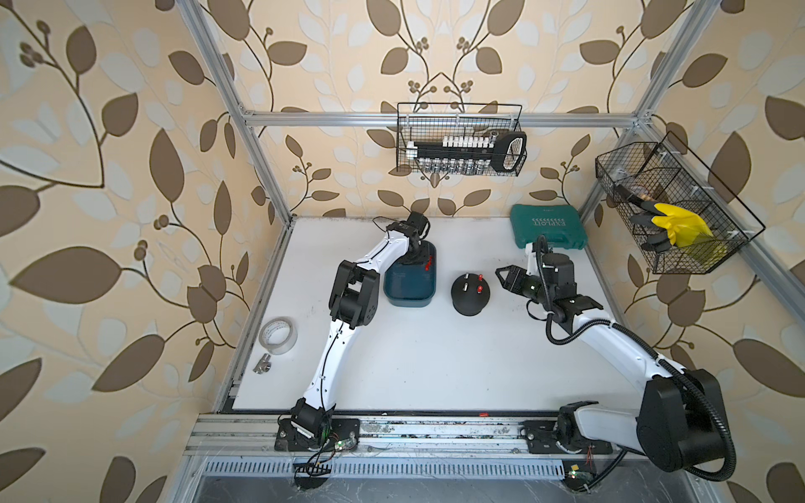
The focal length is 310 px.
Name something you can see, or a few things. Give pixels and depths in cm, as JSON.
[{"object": "black dome screw fixture", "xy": [463, 307], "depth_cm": 94.0}, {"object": "black socket set holder", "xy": [507, 151], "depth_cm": 85.3}]
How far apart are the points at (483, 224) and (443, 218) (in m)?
0.159
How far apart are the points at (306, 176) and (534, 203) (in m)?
0.874
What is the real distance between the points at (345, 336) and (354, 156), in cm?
63.9
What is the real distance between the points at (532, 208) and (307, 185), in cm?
86.0
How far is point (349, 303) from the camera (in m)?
0.666
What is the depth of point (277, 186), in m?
1.153
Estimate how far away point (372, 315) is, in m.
0.698
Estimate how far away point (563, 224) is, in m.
1.136
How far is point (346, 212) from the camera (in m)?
1.246
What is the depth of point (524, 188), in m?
1.155
